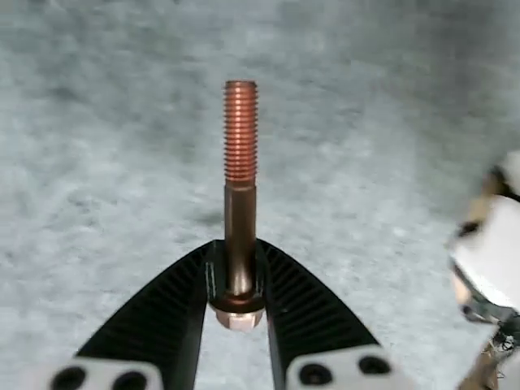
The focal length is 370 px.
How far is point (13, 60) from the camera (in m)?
0.135
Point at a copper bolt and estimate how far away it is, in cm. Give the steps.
Position in the image: (240, 91)
Edges: (240, 80), (240, 296)
Apparent size = 296 - 80 = 216 px
Actual size ~ 6.8 cm
Distance from the camera = focal length * actual size / apparent size = 370 * 6.8 / 216 = 11.6 cm
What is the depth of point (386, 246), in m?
0.200
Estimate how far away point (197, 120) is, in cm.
15.5
